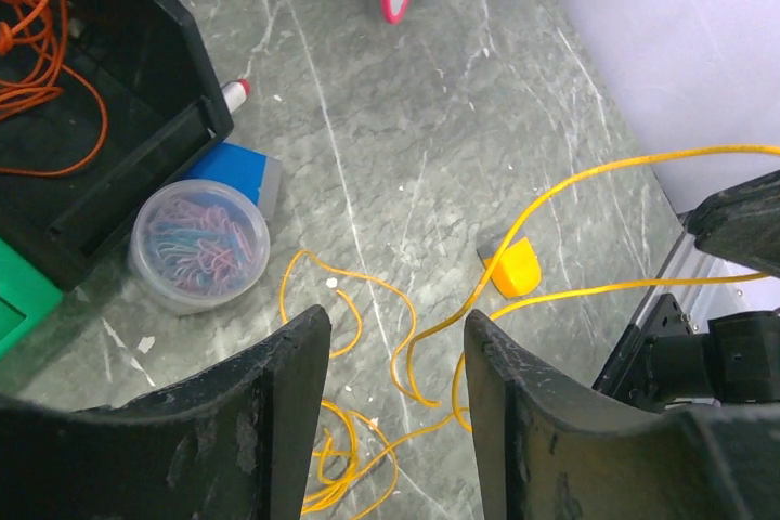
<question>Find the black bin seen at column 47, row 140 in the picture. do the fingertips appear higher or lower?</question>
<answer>Lower.</answer>
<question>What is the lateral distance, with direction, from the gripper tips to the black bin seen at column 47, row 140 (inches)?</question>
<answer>Left by 7.0 in.</answer>
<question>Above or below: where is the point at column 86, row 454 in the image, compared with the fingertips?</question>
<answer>Below.</answer>
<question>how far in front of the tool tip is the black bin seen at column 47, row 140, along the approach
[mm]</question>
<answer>111 mm.</answer>
